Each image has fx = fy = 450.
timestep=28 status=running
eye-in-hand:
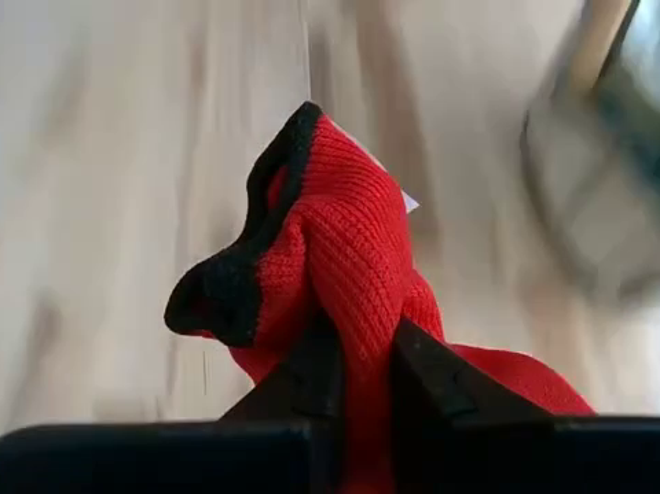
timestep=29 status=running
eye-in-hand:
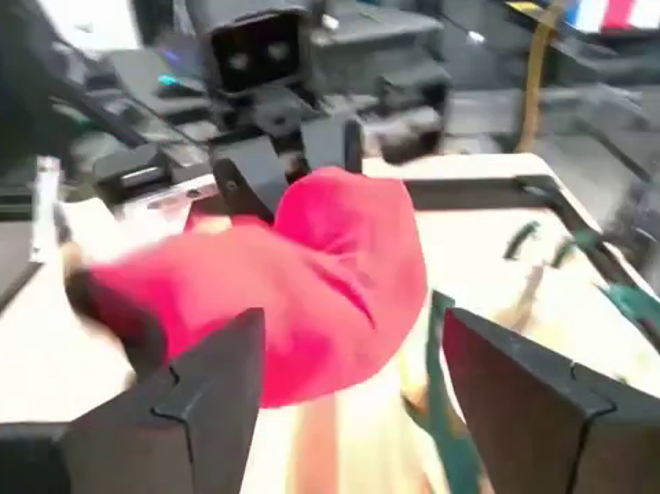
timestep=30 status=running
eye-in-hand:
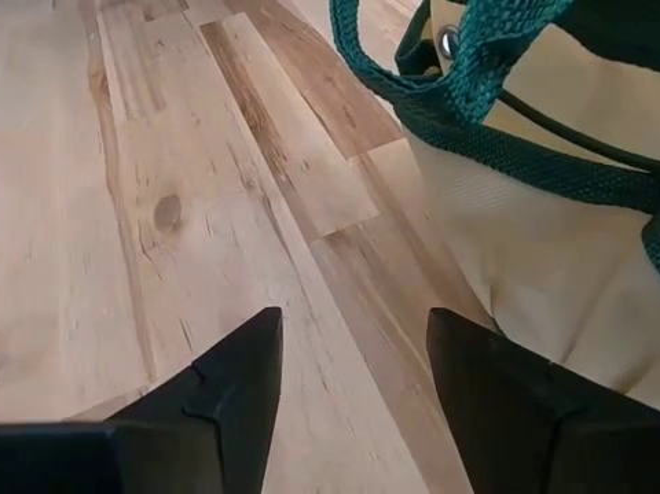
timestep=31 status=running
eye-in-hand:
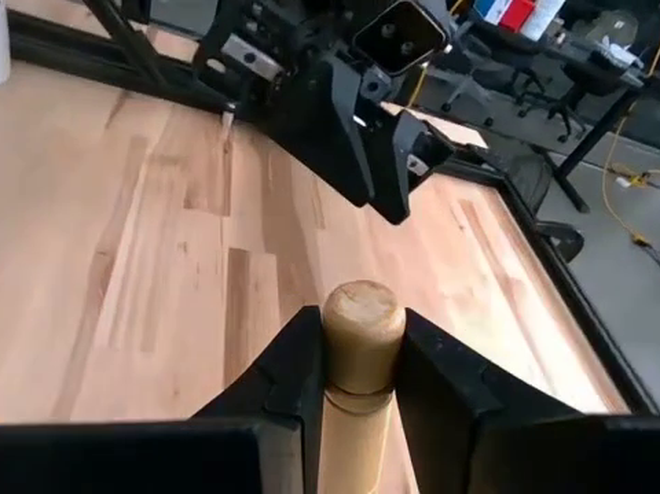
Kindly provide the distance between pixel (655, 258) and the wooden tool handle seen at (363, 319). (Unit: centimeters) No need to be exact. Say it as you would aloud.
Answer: three hundred fifty-six centimetres
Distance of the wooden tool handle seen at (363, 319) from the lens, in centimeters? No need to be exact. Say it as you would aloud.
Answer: nine centimetres
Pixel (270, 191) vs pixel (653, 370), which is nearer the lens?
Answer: pixel (270, 191)
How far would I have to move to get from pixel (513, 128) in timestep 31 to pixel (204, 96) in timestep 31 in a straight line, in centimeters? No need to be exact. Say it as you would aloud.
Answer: three hundred sixty-five centimetres
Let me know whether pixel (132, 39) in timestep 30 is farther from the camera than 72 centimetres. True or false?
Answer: false
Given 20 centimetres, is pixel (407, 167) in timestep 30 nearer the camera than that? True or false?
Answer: false
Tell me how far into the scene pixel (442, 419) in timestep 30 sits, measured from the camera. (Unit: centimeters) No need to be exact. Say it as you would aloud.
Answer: eighteen centimetres
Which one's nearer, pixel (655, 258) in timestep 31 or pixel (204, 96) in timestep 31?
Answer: pixel (204, 96) in timestep 31
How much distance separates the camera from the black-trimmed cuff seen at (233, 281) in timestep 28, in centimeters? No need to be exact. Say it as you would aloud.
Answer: nine centimetres
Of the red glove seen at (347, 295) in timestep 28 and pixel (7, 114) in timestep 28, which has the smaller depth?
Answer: the red glove seen at (347, 295) in timestep 28
